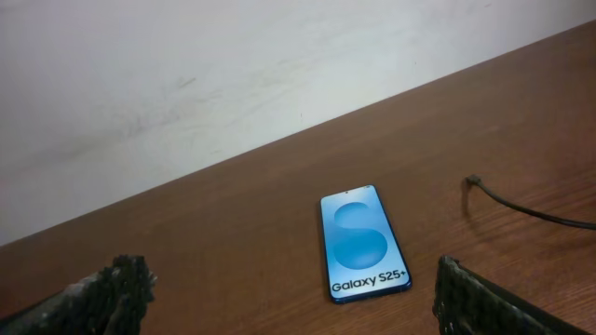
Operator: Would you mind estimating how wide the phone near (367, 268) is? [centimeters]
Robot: 7 centimeters
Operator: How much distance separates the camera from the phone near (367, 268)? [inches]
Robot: 11 inches
